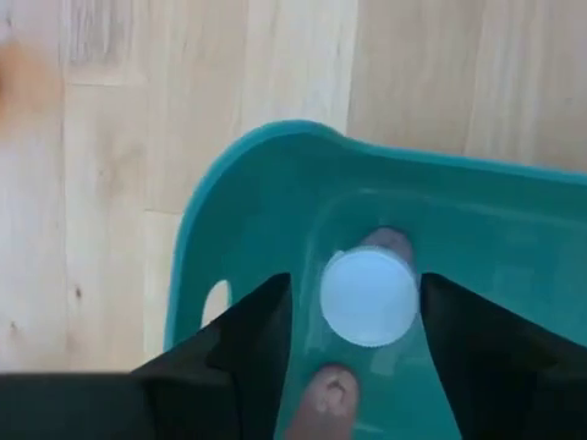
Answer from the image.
- Give me the depth of point x=334, y=216. Round it. Spell it out.
- sixteen centimetres
- How much farther from the viewer is point x=59, y=307 than the white-capped medicine bottle at pixel x=369, y=295? Round it. Spell it out.
- twelve centimetres
- What's the range from the camera to point x=310, y=355? Round it. Spell it out.
- eighteen centimetres
- Find the distance between point x=310, y=355 and the white-capped medicine bottle at pixel x=369, y=295. Round it. Spell it out.
- nine centimetres
- Which one is closer to the lens, point x=39, y=150 or point x=334, y=285, in this image?
- point x=334, y=285
- How much depth separates point x=192, y=190 from point x=12, y=280? Round it. Spell it out.
- four centimetres
